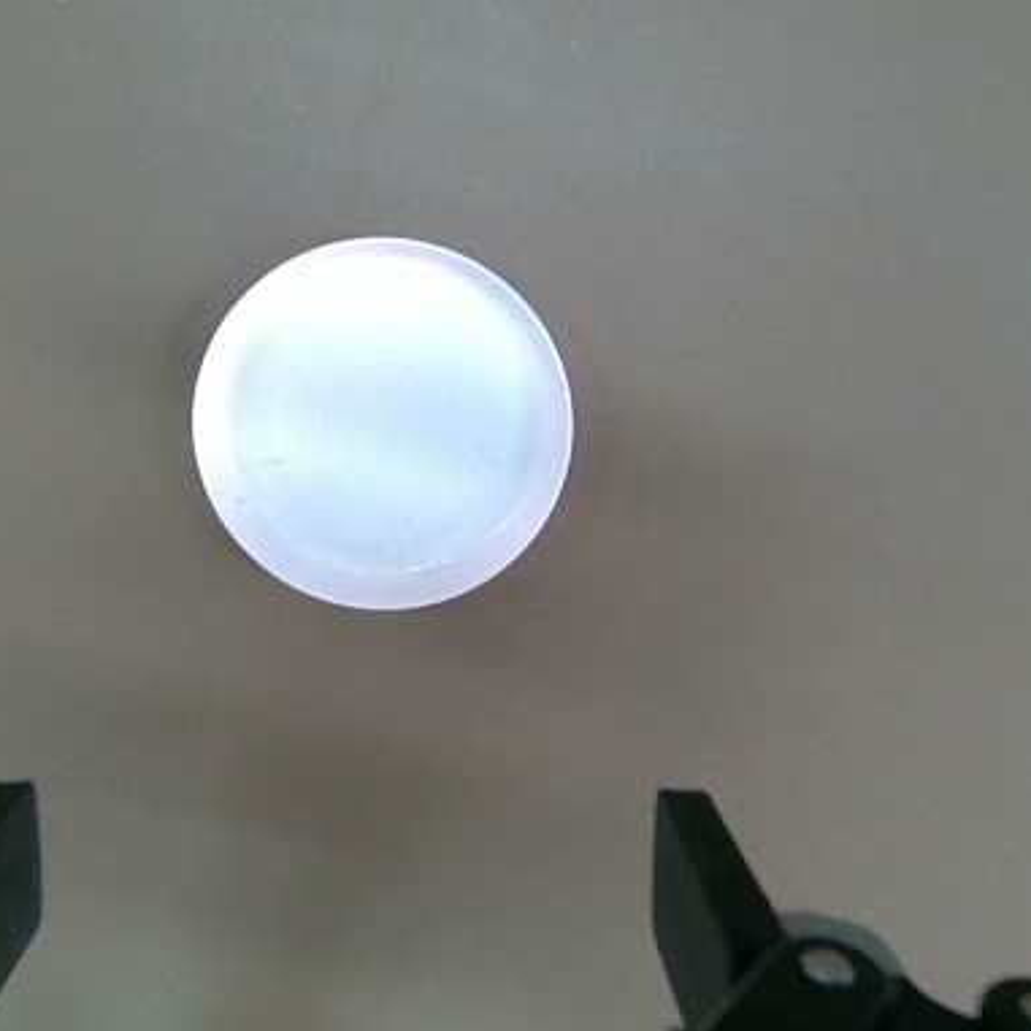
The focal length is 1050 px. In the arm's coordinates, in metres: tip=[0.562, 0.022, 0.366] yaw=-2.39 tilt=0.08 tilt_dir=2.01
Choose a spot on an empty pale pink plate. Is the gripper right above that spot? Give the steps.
Empty pale pink plate: at (385, 420)
Spot straight below the gripper: (413, 416)
Error right in the picture ≈ -0.014 m
Error up in the picture ≈ -0.002 m
Picture right, in the arm's axes = (cos(yaw), sin(yaw)) = (cos(-2.39), sin(-2.39)) = (-0.731, -0.683)
Picture up, in the arm's axes = (-sin(yaw), cos(yaw)) = (0.683, -0.731)
Move = error right × picture right + error up × picture up = -0.014 × (-0.731, -0.683) + (-0.002) × (0.683, -0.731) = (0.009, 0.011) m
Goal = tip + move = (0.562, 0.022) + (0.009, 0.011) = (0.571, 0.033) m
Length of the move = √(0.009² + 0.011²) = 0.014 m
Lined up (within 0.02 m)? 0.014 < 0.02, so yes
